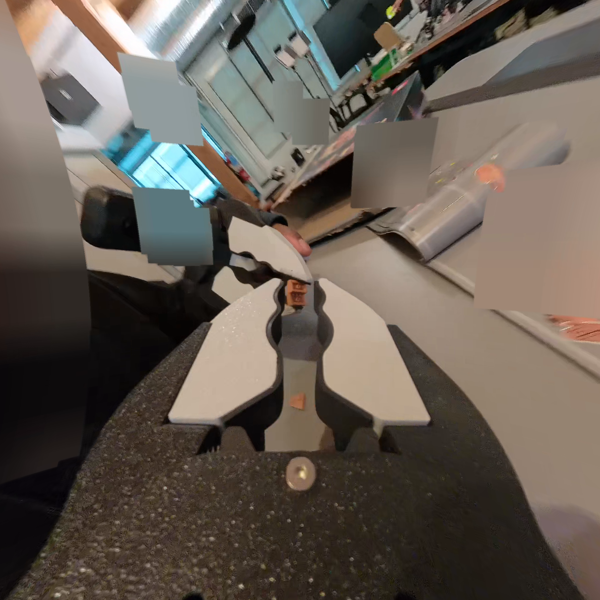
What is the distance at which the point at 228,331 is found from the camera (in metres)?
0.09

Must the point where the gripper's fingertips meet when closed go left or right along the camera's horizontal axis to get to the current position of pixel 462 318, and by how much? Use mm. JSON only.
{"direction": "right", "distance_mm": 117}

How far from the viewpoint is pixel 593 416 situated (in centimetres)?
11.2

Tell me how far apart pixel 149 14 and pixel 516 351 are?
512.7cm

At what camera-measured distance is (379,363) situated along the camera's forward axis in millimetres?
79

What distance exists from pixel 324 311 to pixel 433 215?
177 mm

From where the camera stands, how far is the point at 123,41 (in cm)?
300.8

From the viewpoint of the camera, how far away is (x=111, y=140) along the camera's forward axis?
3.64m

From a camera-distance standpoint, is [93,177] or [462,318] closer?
[462,318]

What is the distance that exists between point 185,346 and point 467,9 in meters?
3.20

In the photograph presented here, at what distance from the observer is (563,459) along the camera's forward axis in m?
0.11

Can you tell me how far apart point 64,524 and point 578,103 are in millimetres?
441

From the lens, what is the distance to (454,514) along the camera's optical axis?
4.5cm

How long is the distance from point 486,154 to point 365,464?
0.28m

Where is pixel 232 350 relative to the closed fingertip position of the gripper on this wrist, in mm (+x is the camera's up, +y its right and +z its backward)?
(-26, -22, 61)

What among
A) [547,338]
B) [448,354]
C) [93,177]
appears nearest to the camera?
[547,338]

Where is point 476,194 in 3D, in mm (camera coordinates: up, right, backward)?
(86, 144, -206)

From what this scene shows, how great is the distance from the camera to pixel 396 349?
85 millimetres

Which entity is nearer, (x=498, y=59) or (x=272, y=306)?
(x=272, y=306)

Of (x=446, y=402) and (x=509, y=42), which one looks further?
(x=509, y=42)

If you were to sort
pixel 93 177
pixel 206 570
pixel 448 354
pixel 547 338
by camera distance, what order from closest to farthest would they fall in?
pixel 206 570
pixel 547 338
pixel 448 354
pixel 93 177

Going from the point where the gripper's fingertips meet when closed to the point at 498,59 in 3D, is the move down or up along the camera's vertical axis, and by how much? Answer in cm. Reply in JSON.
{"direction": "up", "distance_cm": 42.9}

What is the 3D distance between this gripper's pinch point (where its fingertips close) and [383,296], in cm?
13.3

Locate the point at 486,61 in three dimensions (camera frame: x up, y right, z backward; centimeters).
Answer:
(47.0, 36.6, -49.6)

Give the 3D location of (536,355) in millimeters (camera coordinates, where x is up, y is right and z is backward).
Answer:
(-31, 130, -139)

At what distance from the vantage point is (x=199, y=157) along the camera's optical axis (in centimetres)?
264.2

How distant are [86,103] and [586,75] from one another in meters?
4.86
